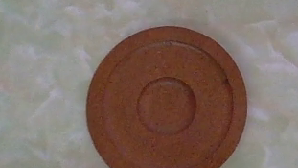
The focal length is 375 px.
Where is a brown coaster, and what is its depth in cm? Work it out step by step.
Position in the image: (167, 107)
Opposite edges: (94, 143), (239, 71)
Size in pixels = sqrt((239 - 94)^2 + (143 - 71)^2) = 162 px
Physical size: about 10.9 cm
Distance = focal length * physical size / size in pixels = 375 * 10.9 / 162 = 25.2 cm
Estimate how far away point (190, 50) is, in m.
0.252
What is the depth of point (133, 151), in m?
0.253
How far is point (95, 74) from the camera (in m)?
0.258
